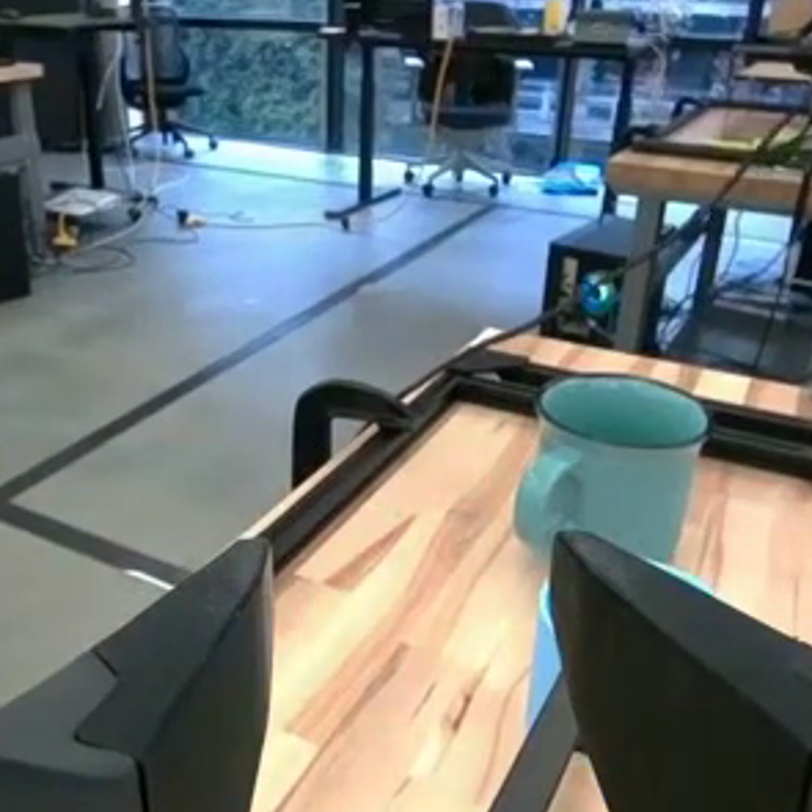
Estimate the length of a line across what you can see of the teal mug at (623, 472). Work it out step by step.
Physical size ≈ 9.5 cm
Edge pixels: (538, 454), (688, 487)
Apparent size = √((688 − 538)² + (487 − 454)²) = 154 px
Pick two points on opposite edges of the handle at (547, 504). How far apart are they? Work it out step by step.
Physical size ≈ 6.1 cm
Edge pixels: (547, 450), (547, 546)
Apparent size = 546 − 450 = 96 px
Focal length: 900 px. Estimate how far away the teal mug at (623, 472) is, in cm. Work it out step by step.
Distance from the camera = focal length × physical size ÷ apparent size = 900 × 9.5 ÷ 154 = 55.5 cm
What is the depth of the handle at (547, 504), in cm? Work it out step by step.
Distance from the camera = focal length × physical size ÷ apparent size = 900 × 6.1 ÷ 96 = 57.2 cm
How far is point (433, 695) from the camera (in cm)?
47.6
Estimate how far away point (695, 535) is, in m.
0.617
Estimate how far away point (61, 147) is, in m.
4.870
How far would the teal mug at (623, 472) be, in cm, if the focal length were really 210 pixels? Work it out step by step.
Distance from the camera = focal length × physical size ÷ apparent size = 210 × 9.5 ÷ 154 = 13.0 cm
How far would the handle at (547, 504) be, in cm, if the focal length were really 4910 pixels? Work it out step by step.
Distance from the camera = focal length × physical size ÷ apparent size = 4910 × 6.1 ÷ 96 = 312.0 cm
